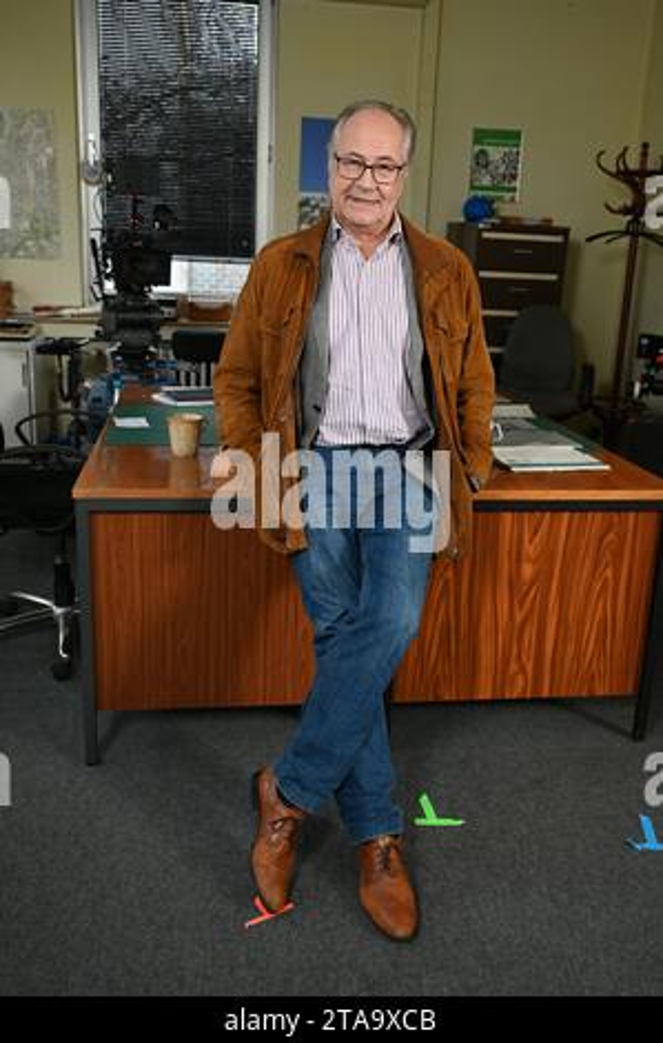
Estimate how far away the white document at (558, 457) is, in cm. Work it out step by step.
Endpoints: (494, 459), (597, 458)
Real span ≈ 26.6 cm
Span in pixels = √((597 - 494)² + (459 - 458)²) = 103 px
Focal length ≈ 930 px
Depth = focal length · real span / span in pixels = 930 · 26.6 / 103 = 240.2 cm
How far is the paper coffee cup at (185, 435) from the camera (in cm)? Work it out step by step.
Endpoints: (185, 412), (185, 458)
Real span ≈ 11.2 cm
Span in pixels = 458 - 412 = 46 px
Depth = focal length · real span / span in pixels = 930 · 11.2 / 46 = 226.4 cm
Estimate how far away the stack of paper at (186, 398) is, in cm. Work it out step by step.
Endpoints: (151, 396), (213, 397)
Real span ≈ 20.0 cm
Span in pixels = √((213 - 151)² + (397 - 396)²) = 62 px
Depth = focal length · real span / span in pixels = 930 · 20.0 / 62 = 300.0 cm
